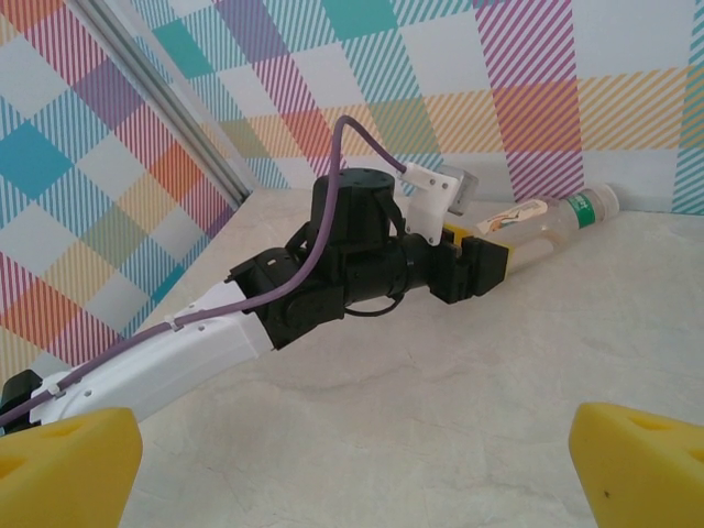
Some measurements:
> Need to know the nearer one: point (x=537, y=455) or point (x=24, y=303).
point (x=537, y=455)
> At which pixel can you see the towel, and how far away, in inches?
Not in the image
> As seen in the photo, which lies farther from the camera: point (x=80, y=284) or point (x=474, y=40)?
point (x=80, y=284)
